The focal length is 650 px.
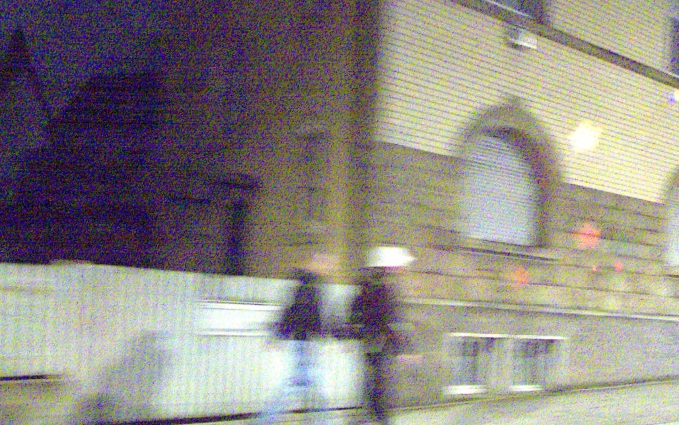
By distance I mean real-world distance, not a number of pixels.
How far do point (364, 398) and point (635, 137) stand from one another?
25.1 ft

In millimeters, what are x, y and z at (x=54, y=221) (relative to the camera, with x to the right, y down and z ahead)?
(-7619, 205, 16904)

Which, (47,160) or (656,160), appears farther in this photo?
(47,160)

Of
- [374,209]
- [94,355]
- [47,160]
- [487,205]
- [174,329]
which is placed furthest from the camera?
[47,160]

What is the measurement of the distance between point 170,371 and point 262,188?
4475mm

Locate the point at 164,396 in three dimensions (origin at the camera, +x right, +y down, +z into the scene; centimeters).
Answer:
(-172, 173, 615)

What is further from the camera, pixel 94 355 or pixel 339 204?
pixel 339 204

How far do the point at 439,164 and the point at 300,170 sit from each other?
221cm

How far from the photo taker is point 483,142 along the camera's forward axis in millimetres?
9303

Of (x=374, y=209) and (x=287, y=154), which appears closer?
(x=374, y=209)

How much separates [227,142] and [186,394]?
5980 millimetres

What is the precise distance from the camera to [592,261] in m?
10.2

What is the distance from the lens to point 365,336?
215 inches

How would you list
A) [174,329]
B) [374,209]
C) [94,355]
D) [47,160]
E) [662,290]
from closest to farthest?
[94,355] → [174,329] → [374,209] → [662,290] → [47,160]

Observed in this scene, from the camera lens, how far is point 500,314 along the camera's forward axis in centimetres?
887

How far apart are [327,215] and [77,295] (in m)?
3.81

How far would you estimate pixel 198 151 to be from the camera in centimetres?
1265

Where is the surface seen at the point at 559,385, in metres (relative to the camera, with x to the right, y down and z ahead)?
(3.17, 2.41, 9.50)

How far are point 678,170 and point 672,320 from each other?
244cm

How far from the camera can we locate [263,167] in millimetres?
10332

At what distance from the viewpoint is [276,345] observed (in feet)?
19.0

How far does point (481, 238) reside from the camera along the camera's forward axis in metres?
8.80

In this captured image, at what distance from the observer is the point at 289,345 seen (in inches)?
229
